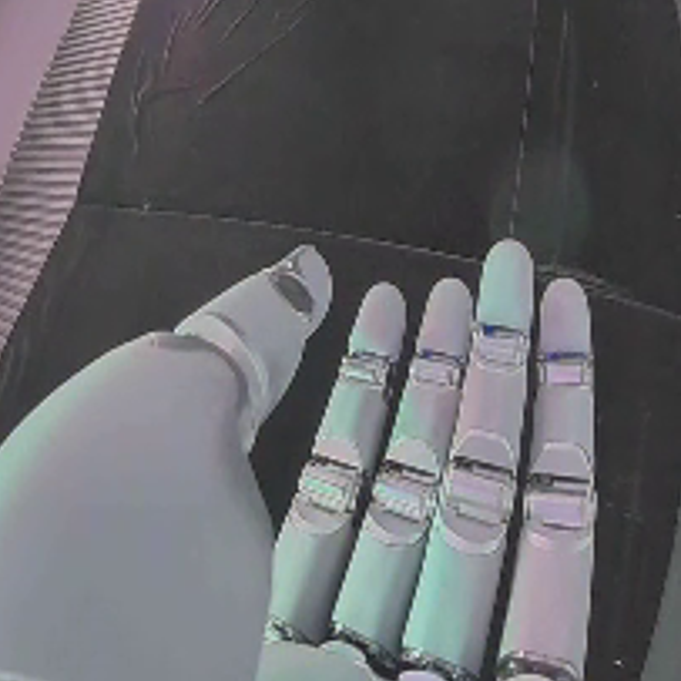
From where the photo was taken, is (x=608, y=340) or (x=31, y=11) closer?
(x=608, y=340)

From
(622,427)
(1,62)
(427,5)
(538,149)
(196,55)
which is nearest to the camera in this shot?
(622,427)

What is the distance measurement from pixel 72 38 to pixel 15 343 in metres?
0.954

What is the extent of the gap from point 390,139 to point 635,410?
48.9cm

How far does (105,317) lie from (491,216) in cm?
72.6

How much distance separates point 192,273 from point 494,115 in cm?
56.1

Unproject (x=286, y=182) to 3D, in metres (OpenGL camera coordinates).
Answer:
(-0.089, 0.221, -0.776)

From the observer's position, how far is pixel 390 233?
69.4 cm

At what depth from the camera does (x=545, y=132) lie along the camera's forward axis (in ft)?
2.162

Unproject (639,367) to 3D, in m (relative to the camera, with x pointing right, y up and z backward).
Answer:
(0.397, -0.022, -0.544)

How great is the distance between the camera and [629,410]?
53.6 centimetres

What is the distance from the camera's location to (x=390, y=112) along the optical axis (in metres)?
0.750

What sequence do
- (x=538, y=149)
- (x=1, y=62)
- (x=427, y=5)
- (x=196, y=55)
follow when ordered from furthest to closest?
(x=1, y=62) → (x=196, y=55) → (x=427, y=5) → (x=538, y=149)

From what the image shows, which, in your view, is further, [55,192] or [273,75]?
[55,192]

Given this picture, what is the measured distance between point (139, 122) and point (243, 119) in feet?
1.012

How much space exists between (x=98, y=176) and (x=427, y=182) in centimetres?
76.9

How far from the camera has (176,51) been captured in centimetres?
97.8

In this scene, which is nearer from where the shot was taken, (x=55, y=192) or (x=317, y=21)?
(x=317, y=21)

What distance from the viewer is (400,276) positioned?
2.203 ft

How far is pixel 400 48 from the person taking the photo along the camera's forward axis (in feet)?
2.553

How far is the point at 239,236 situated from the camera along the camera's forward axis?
2.550 ft

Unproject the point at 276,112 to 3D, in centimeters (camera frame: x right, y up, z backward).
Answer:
(-11.0, 35.0, -82.4)

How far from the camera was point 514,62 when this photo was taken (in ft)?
2.307
